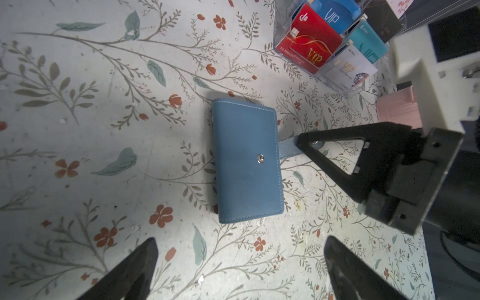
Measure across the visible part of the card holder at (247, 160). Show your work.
True size ≈ 10.4 cm
Edges: (253, 104), (262, 217)
Size in the image = √((262 − 253)² + (217 − 104)²) = 113 px
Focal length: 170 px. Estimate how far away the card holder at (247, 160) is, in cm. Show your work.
Depth = focal length × true size ÷ size in the image = 170 × 10.4 ÷ 113 = 15.6 cm
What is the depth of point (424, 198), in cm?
10.6
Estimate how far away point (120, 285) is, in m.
0.066
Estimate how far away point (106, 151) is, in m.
0.123
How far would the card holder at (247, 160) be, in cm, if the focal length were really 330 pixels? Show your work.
Depth = focal length × true size ÷ size in the image = 330 × 10.4 ÷ 113 = 30.4 cm
